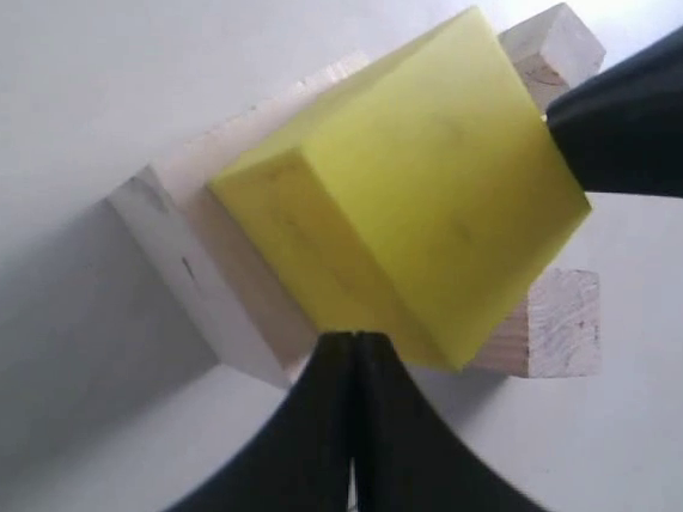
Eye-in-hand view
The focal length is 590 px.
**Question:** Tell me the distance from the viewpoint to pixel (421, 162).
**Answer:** Roughly 4.9 inches.

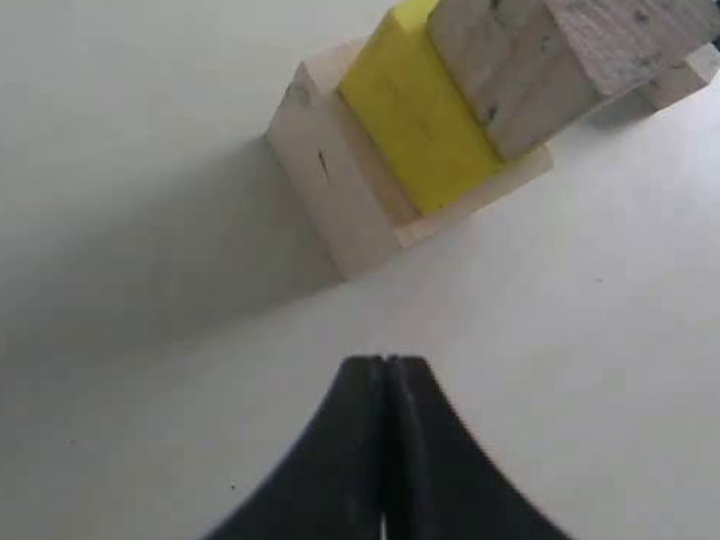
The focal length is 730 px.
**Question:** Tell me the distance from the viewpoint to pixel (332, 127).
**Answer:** Roughly 10.7 inches.

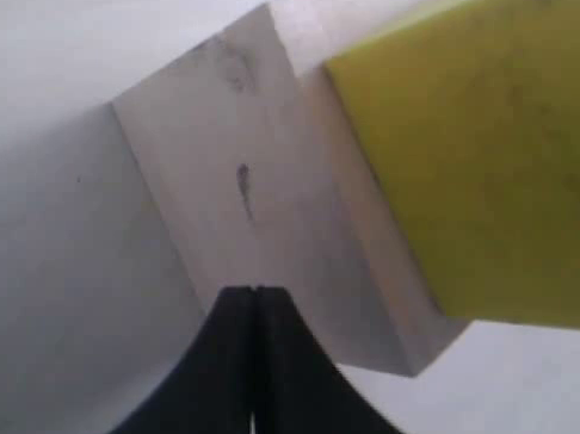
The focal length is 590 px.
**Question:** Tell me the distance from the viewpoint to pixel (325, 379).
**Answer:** Roughly 3.3 inches.

